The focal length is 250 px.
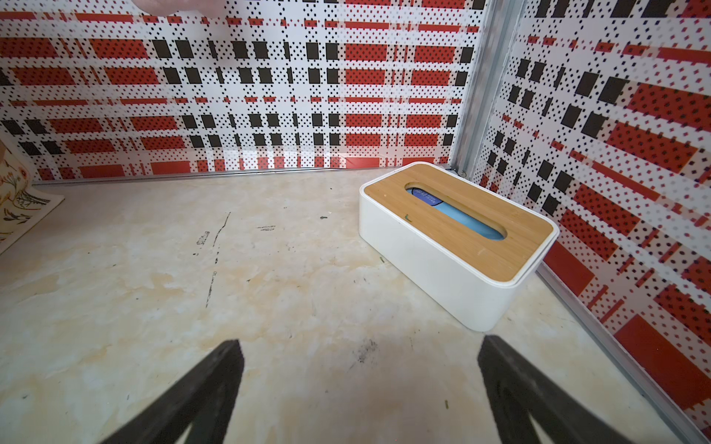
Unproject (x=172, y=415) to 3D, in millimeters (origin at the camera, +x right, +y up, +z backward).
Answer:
(-47, -47, -63)

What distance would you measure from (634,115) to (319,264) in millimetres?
350

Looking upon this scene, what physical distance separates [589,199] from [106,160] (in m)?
0.743

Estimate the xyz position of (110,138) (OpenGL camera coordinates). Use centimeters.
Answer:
(-42.7, 12.8, -42.9)

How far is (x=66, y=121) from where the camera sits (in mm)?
403

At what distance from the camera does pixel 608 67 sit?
265mm

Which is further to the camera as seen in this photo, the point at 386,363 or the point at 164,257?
the point at 164,257

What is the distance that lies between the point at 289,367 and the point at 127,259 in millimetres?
228

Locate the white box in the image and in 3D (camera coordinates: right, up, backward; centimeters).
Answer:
(423, 269), at (6.3, -4.5, -24.0)

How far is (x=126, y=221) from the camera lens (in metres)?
0.327

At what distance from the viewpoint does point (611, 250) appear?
0.888 feet

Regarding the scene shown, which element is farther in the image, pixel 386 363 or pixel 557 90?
pixel 557 90

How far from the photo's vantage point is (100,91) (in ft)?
1.272

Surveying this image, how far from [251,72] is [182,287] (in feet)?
1.069

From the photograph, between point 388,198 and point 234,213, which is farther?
point 234,213

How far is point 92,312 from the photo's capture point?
8.95 inches

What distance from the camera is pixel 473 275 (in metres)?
0.197

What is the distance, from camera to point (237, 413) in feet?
0.567
